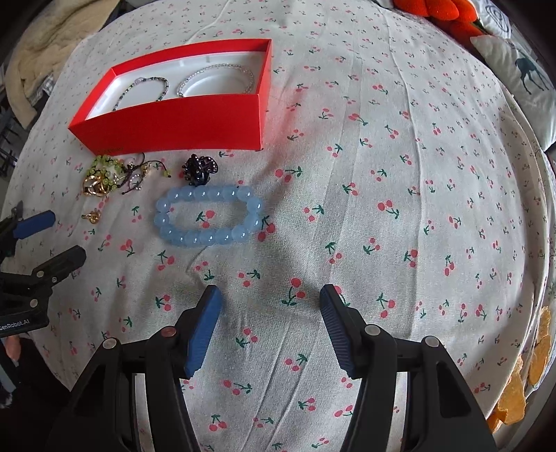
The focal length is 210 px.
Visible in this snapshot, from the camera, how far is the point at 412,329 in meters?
0.12

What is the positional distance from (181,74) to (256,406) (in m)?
0.27

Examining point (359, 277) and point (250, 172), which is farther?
point (250, 172)

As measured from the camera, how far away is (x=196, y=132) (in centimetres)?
14.1

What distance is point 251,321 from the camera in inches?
4.65

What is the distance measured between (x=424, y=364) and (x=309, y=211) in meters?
0.12

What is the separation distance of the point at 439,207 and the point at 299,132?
13.8cm

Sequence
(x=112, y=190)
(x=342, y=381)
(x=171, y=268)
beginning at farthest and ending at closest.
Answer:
(x=112, y=190) > (x=171, y=268) > (x=342, y=381)

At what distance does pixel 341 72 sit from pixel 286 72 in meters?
0.06

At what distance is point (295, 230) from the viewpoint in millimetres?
141

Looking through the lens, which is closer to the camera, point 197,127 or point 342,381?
point 342,381

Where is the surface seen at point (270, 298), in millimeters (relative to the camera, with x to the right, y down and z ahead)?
(-1, 38, 125)

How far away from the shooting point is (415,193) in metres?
0.15

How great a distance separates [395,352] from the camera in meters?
0.06

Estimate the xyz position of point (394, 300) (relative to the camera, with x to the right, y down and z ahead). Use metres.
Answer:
(0.084, 0.045, 0.125)

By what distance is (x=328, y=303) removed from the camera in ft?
0.33

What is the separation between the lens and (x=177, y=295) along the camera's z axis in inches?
4.84

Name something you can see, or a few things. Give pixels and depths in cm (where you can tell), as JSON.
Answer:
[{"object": "orange plush", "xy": [441, 13]}, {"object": "light blue bead bracelet", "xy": [208, 215]}, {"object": "cherry-print bedspread", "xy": [400, 173], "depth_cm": 15.0}, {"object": "red box", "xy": [180, 122], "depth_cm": 12.8}, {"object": "beige blanket", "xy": [31, 69]}]
